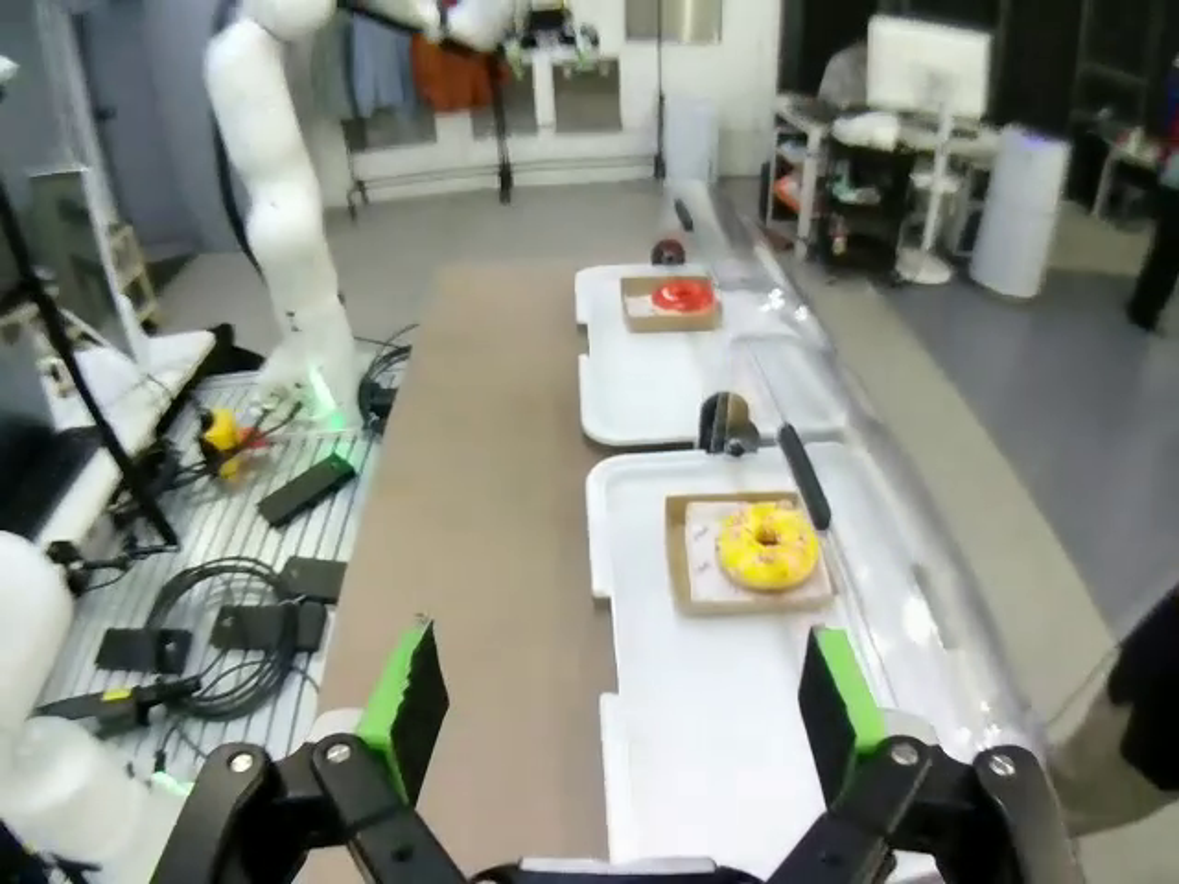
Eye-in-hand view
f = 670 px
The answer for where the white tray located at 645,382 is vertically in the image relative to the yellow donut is up.
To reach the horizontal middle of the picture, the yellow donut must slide left.
